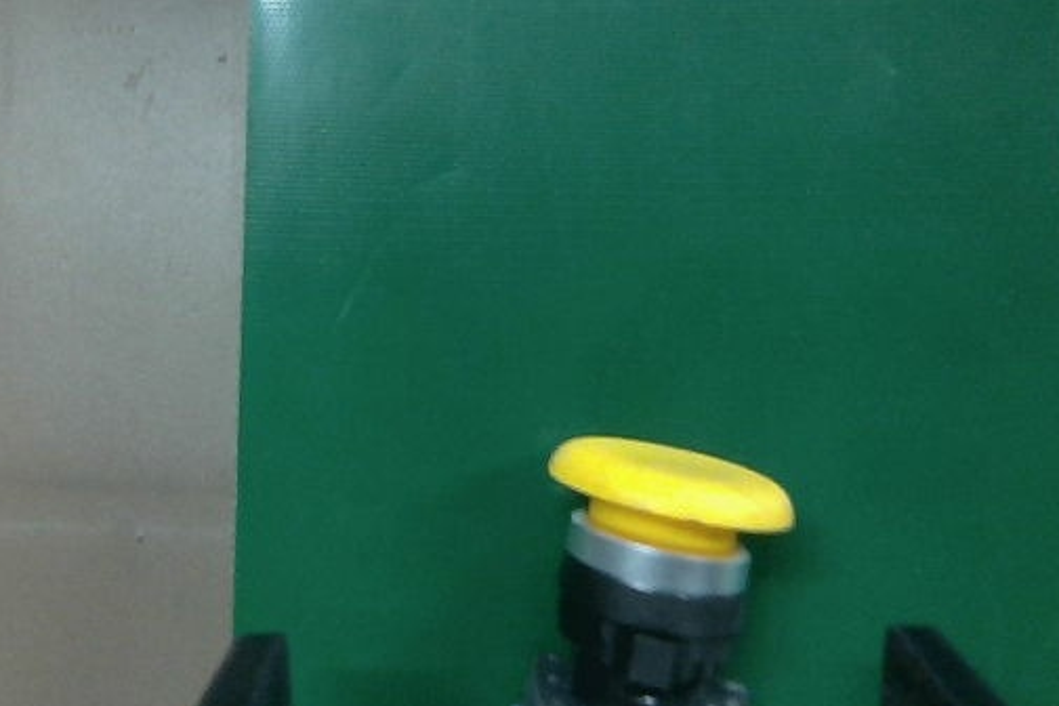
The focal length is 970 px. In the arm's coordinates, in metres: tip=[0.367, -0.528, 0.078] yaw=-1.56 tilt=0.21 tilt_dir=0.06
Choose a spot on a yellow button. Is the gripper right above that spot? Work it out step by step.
Yellow button: pixel (667, 522)
Where the gripper would land: (582, 658)
Gap right in the image ≈ 0.012 m
Gap up in the image ≈ 0.024 m
Image right, in the arm's axes = (cos(yaw), sin(yaw)) = (cos(-1.56), sin(-1.56)) = (0.011, -1.000)
Image up, in the arm's axes = (-sin(yaw), cos(yaw)) = (1.000, 0.011)
Move = gap right * image right + gap up * image up = 0.012 * (0.011, -1.000) + 0.024 * (1.000, 0.011) = (0.024, -0.012) m
Goal = tip + move = (0.367, -0.528) + (0.024, -0.012) = (0.391, -0.540) m
Distance to move = sqrt(0.024^2 + (-0.012)^2) = 0.027 m
Lined up (within 0.02 m)? 0.027 >= 0.02, so no
